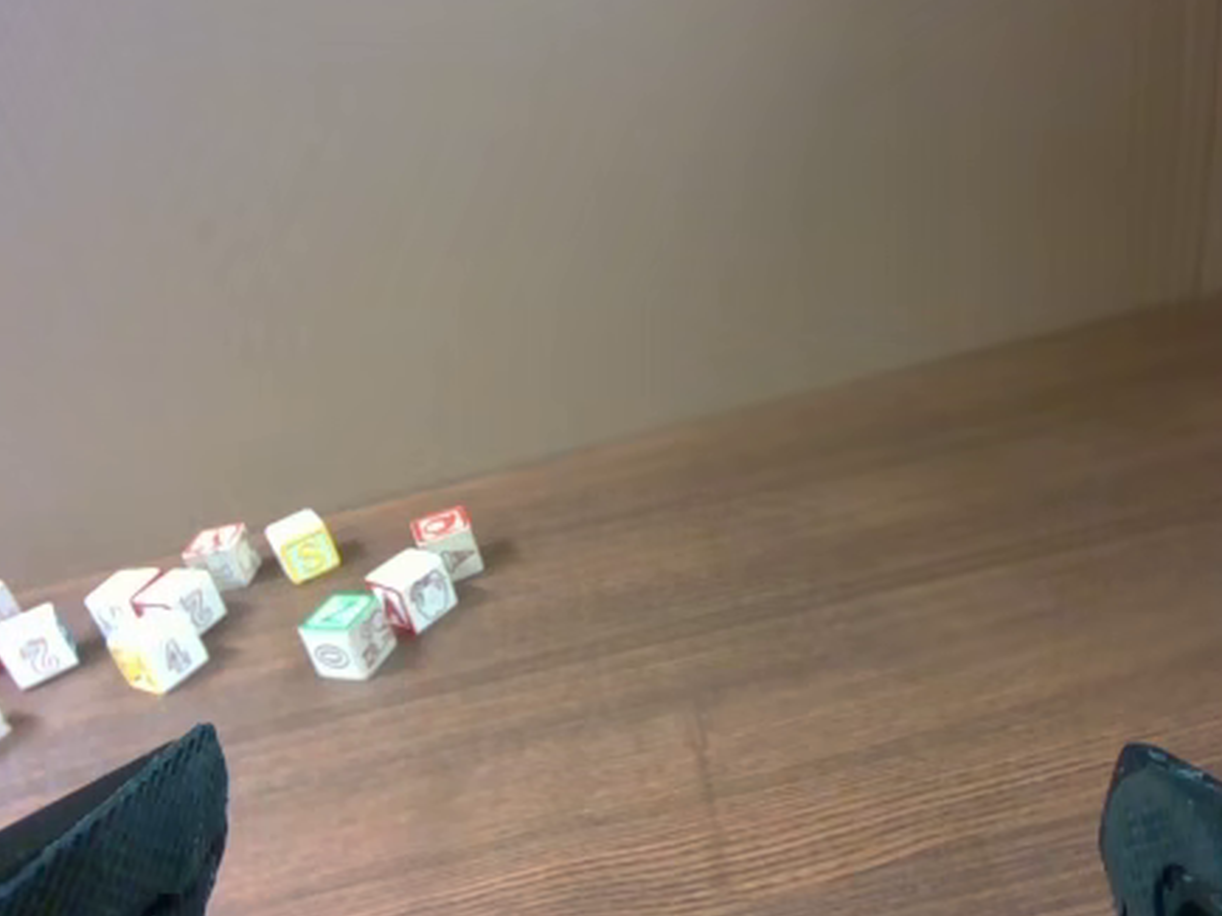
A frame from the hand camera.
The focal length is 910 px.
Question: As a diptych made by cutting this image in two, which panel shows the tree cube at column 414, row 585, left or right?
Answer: Left

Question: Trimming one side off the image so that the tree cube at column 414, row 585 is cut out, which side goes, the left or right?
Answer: Left

